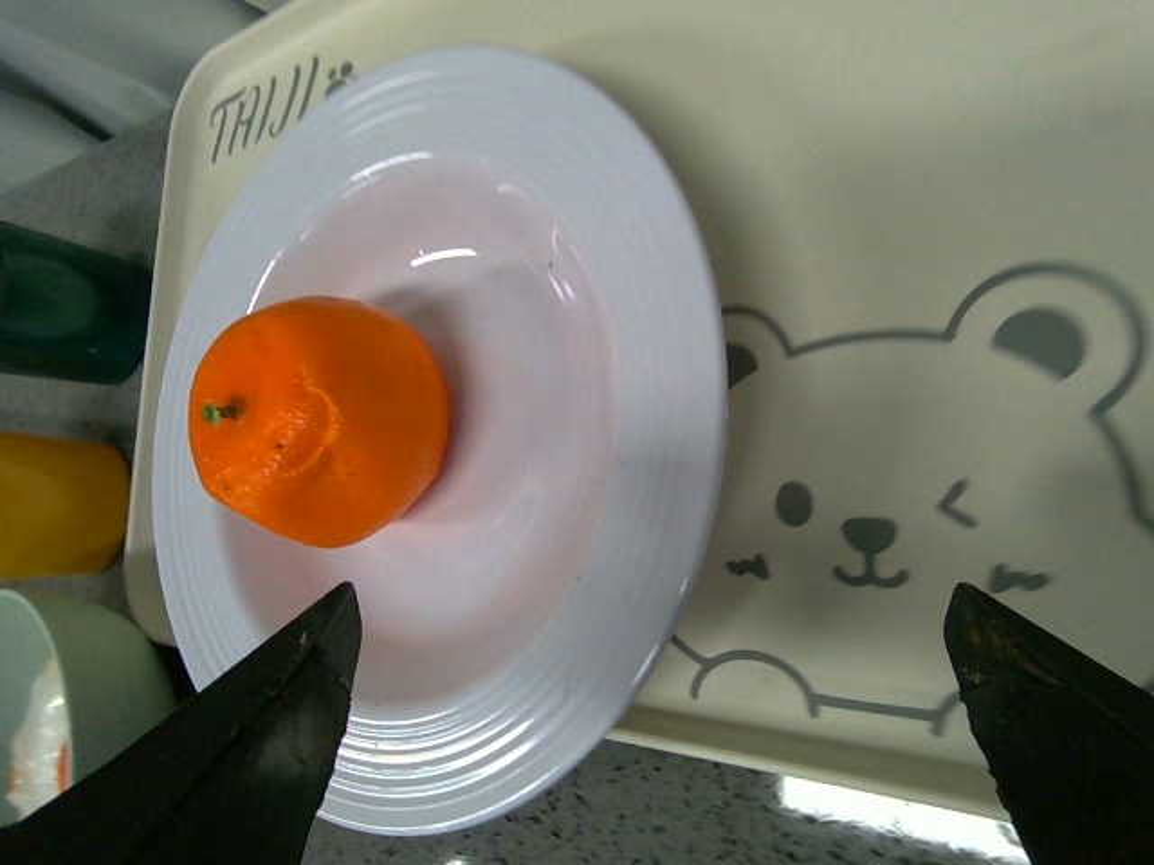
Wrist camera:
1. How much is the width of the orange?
Roughly 3 inches
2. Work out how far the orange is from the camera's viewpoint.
Roughly 7 inches
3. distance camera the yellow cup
Roughly 13 inches
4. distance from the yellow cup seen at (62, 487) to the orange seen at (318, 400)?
Roughly 8 inches
